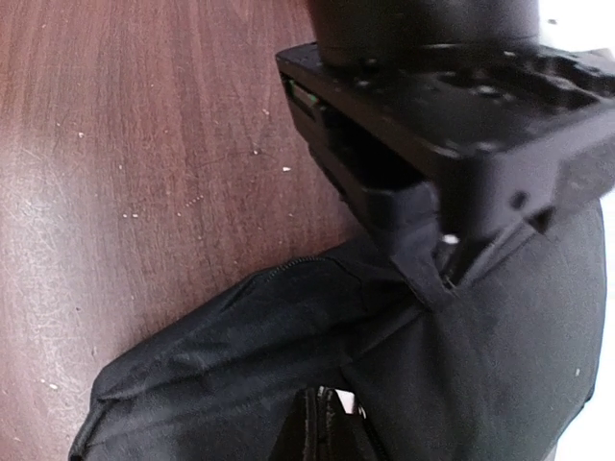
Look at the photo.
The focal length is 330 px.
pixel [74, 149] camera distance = 145 mm
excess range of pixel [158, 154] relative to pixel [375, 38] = 115 mm
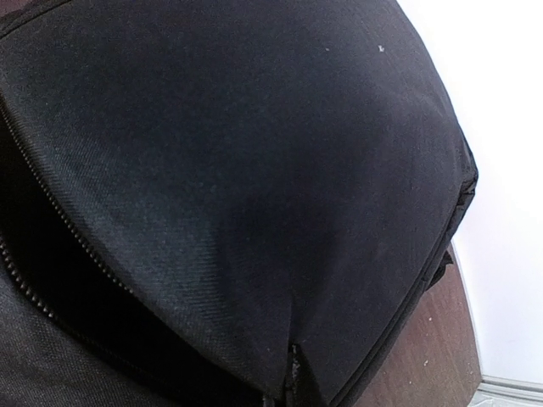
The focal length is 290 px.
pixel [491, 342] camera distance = 365 mm
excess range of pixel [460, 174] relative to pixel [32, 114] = 171 mm
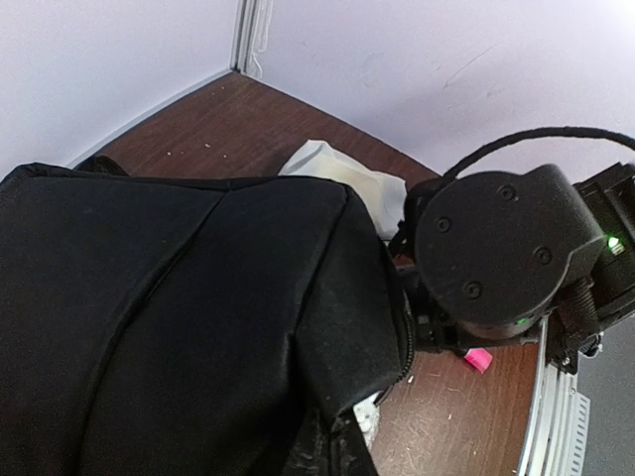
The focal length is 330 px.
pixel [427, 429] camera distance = 306 mm
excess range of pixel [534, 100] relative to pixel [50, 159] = 94 mm
